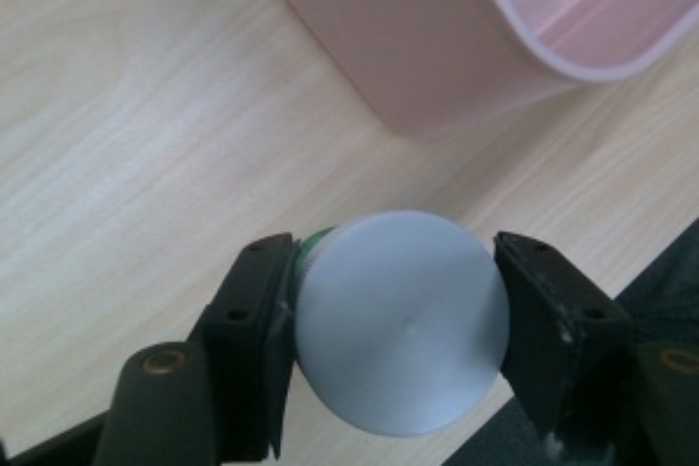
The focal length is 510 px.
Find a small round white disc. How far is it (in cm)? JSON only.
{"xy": [403, 293], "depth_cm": 7.6}
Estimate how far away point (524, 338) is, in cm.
8.1
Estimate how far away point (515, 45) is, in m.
0.11
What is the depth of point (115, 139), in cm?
21.2
